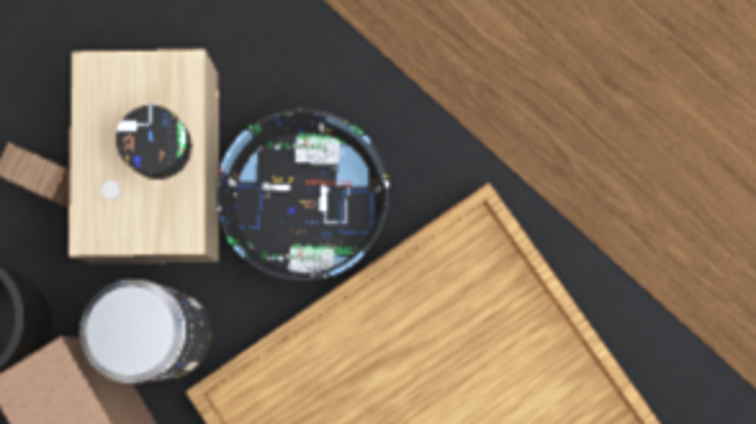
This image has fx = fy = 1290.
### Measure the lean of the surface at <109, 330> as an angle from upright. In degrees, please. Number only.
90

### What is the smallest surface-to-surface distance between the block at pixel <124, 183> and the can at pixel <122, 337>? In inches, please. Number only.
0.7

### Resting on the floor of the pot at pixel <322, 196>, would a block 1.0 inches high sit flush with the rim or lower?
Yes.

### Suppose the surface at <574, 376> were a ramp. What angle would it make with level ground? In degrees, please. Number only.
0

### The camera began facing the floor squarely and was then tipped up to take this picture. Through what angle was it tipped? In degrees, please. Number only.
6

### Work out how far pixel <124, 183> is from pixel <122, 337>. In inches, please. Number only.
4.4

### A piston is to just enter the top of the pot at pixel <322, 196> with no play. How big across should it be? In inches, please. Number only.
3.9

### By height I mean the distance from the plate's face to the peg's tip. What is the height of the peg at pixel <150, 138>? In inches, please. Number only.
1.1

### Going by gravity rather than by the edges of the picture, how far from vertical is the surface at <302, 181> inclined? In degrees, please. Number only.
90

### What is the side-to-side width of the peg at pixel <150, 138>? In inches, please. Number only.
1.5

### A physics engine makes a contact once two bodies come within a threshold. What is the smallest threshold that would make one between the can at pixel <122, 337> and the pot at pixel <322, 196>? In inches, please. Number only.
1.6

